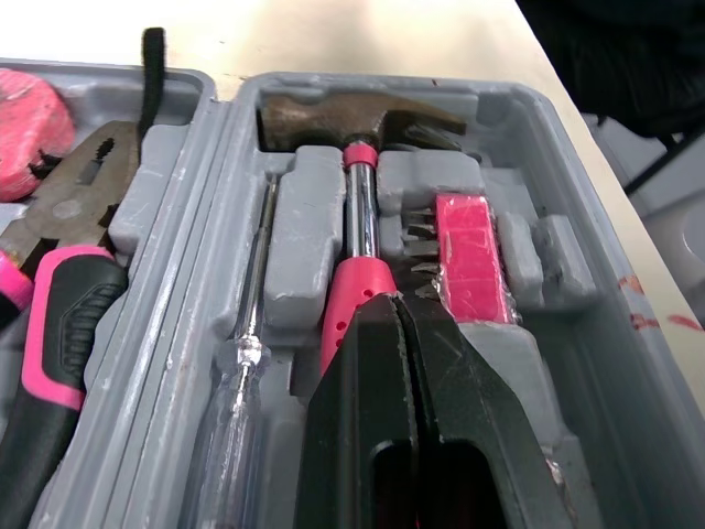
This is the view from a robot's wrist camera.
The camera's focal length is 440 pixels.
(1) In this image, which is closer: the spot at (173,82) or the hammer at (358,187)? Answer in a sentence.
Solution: Between the spot at (173,82) and the hammer at (358,187), the one that comes first in depth is the hammer at (358,187).
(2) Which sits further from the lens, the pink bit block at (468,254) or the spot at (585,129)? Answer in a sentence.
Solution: Between the spot at (585,129) and the pink bit block at (468,254), the more distant from the lens is the spot at (585,129).
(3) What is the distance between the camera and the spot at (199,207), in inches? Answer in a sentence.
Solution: In camera coordinates, the spot at (199,207) has a depth of 4.8 inches.
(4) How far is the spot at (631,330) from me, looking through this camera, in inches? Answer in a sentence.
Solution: The range from the camera to the spot at (631,330) is 4.1 inches.
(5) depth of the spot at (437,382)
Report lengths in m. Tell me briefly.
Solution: The spot at (437,382) sits 0.064 metres from the camera.
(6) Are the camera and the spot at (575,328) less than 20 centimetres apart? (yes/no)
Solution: yes
